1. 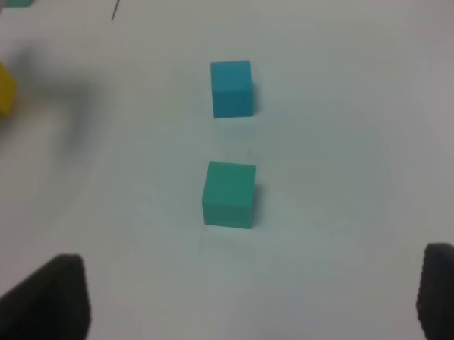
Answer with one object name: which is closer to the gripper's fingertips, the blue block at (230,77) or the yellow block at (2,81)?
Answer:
The blue block.
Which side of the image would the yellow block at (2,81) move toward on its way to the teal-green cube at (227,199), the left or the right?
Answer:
Right.
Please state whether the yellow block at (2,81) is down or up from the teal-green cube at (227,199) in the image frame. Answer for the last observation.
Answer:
Up.
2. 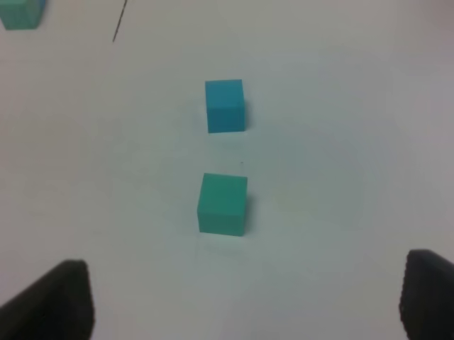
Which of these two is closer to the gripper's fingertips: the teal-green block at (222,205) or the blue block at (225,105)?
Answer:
The teal-green block.
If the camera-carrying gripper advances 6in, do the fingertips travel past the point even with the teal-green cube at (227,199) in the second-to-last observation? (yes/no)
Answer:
No.
